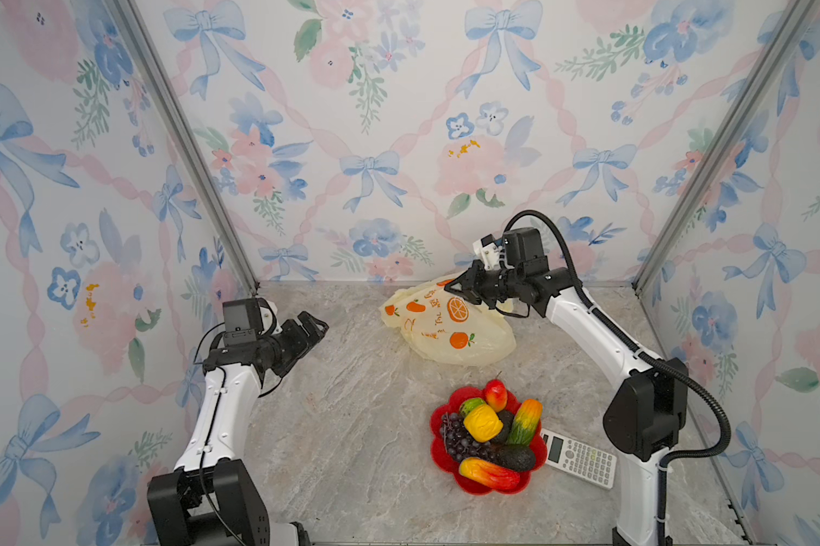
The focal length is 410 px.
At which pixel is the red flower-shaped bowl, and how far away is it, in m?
(440, 456), 0.866 m
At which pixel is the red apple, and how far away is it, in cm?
(496, 393), 91.7 cm
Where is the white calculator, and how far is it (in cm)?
(596, 466), 87.6 cm
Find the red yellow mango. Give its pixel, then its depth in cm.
(483, 471), 81.0 cm
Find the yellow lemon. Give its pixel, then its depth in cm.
(483, 424), 83.3 cm
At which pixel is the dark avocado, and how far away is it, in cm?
(519, 457), 82.9 cm
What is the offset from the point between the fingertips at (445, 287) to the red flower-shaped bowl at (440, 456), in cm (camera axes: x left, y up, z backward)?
1.2, -36.3, 1.4
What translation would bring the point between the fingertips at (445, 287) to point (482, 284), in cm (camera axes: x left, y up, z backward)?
-6.7, -0.4, 8.3
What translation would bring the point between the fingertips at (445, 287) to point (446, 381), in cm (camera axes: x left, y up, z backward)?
-1.1, -22.5, -15.4
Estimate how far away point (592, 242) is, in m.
1.180
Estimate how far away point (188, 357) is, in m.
0.946
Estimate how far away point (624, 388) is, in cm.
53.8
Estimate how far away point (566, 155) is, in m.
0.976
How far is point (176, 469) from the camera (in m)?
0.436
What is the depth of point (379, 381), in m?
1.029
